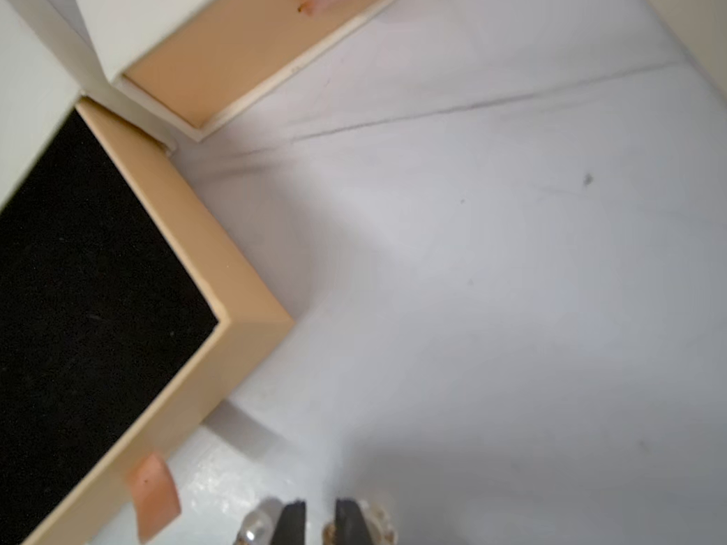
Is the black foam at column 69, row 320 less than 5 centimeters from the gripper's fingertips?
no
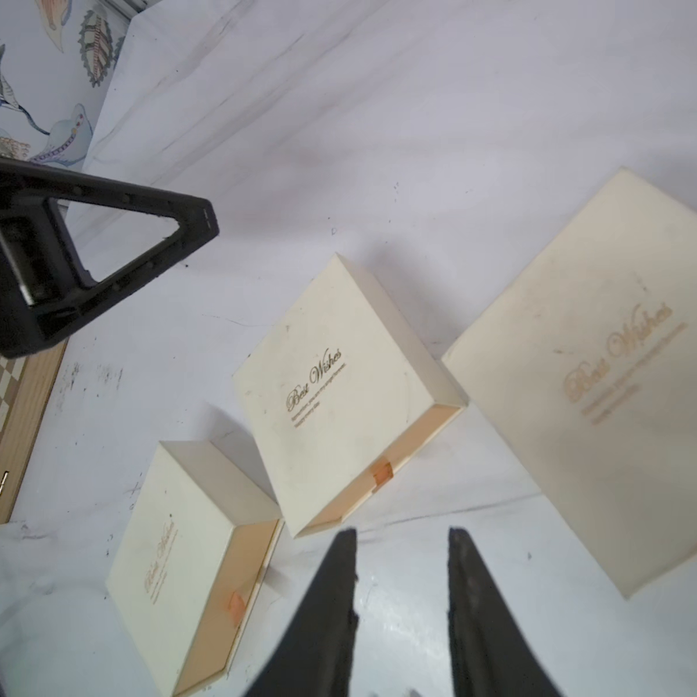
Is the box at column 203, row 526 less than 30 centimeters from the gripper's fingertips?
yes
